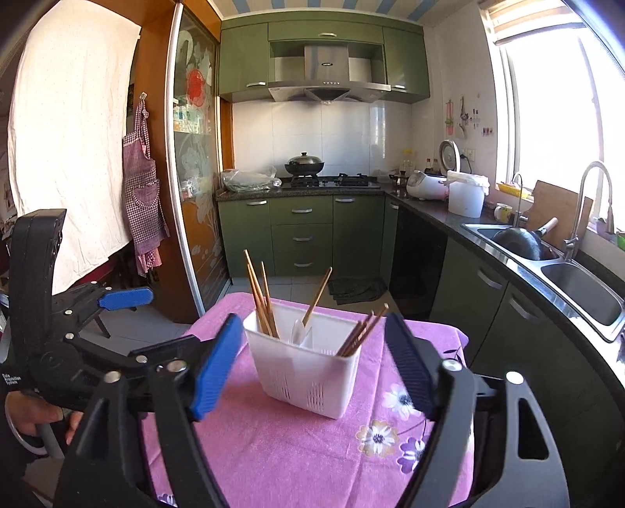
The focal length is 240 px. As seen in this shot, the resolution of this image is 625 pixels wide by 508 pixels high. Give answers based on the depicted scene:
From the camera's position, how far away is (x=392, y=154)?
2.09 metres

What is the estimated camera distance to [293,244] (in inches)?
73.74

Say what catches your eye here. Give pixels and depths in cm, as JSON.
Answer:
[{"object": "white spoon", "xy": [298, 332], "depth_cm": 30.3}]

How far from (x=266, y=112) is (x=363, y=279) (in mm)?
1741

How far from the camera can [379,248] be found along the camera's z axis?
190.1 centimetres

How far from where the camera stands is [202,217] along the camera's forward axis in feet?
4.94

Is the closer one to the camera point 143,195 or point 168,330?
point 143,195

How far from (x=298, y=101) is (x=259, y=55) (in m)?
0.61

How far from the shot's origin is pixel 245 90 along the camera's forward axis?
1.49 metres

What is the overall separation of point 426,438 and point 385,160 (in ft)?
7.52

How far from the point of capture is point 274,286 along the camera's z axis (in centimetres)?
202.4

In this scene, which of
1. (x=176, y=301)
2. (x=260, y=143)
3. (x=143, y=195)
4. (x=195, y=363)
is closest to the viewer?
(x=195, y=363)

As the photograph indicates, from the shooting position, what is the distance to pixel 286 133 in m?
2.00

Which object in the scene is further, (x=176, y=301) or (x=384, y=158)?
(x=384, y=158)

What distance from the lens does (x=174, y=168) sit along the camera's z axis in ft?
3.48

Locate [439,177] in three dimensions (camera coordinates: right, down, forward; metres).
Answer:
(0.788, -0.486, 1.260)

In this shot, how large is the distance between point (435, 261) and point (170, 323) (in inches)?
69.57

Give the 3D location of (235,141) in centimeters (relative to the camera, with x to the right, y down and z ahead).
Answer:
(-70.5, -109.5, 200.0)
